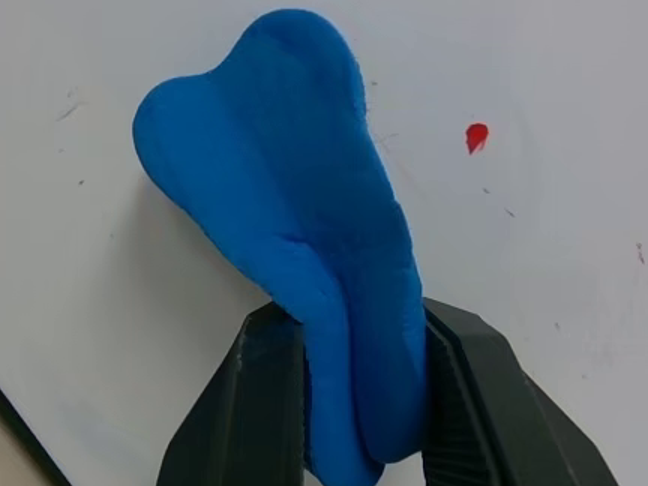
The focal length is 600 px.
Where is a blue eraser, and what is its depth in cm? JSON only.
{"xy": [258, 144], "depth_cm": 9.4}
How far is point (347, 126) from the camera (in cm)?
8.8
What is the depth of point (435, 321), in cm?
8.5
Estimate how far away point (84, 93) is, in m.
0.115
